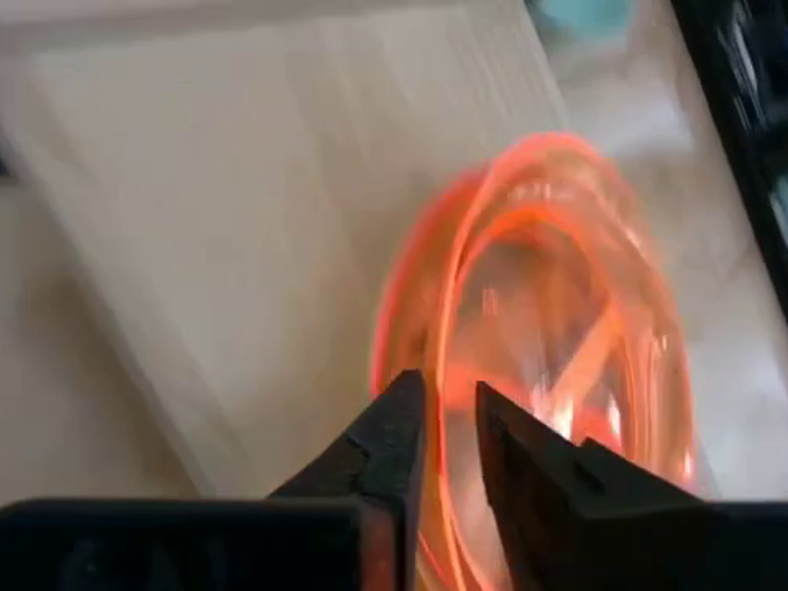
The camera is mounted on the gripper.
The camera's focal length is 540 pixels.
Is the gripper's aim off the translucent orange round plastic plate at x=554, y=330 by no more than 1.9cm? Reply YES or NO. NO
Depth to the translucent orange round plastic plate at x=554, y=330, please. Round it. Reply in plain English. From where the picture was taken, the translucent orange round plastic plate at x=554, y=330 is about 18cm away.
